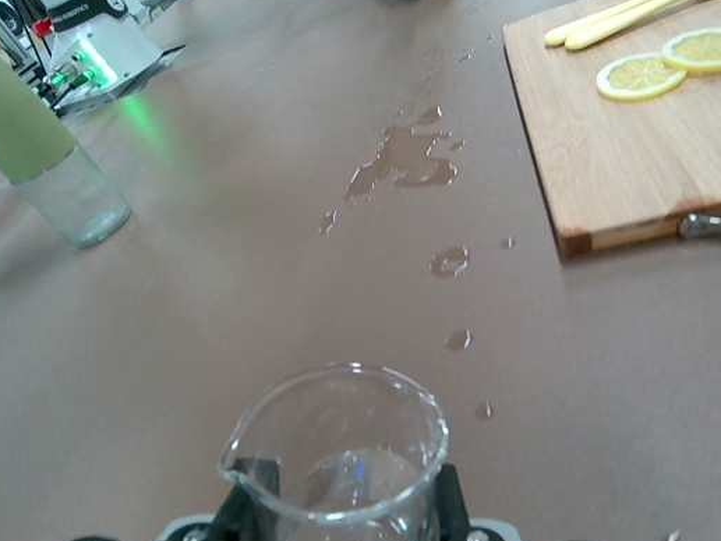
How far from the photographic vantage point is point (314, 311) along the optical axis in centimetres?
35.2

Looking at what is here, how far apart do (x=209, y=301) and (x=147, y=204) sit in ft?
0.77

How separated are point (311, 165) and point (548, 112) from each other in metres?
0.22

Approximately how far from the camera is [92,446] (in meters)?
0.34

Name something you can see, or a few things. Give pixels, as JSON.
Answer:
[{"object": "glass beaker", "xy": [336, 497]}]

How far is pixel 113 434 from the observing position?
341mm

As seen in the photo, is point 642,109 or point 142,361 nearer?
point 642,109

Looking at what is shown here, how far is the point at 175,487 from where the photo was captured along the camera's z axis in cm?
29.0

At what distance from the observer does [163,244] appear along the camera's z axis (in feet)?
1.66

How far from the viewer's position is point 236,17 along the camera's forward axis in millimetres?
1107

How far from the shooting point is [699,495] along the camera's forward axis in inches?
7.41

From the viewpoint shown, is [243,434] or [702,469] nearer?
[243,434]

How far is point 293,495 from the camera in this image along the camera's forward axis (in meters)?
0.16

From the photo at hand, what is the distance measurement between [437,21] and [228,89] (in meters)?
0.30

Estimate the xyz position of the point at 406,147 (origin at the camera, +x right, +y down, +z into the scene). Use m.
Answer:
(0.040, -0.105, 0.463)

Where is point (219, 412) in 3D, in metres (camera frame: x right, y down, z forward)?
(-0.083, 0.084, 0.319)

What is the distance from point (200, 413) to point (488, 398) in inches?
6.86

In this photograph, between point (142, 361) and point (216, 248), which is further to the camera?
point (216, 248)
